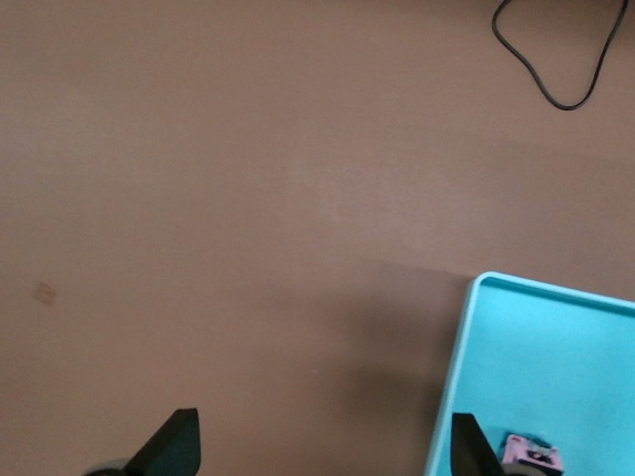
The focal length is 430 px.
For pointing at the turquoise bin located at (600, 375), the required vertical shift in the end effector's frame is down.
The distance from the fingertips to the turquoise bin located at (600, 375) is 38.6 cm.
